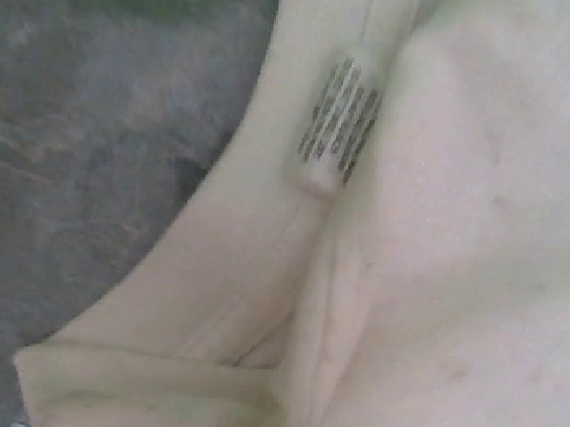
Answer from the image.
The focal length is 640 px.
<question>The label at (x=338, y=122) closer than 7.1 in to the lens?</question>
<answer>yes</answer>
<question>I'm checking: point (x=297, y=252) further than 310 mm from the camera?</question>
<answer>no</answer>
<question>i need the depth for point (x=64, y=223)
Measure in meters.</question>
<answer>approximately 0.133 m</answer>
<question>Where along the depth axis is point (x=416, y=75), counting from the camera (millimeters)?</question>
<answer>approximately 121 mm</answer>
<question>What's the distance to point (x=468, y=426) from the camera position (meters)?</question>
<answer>approximately 0.133 m</answer>
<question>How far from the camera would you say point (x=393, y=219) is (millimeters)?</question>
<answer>approximately 123 mm</answer>
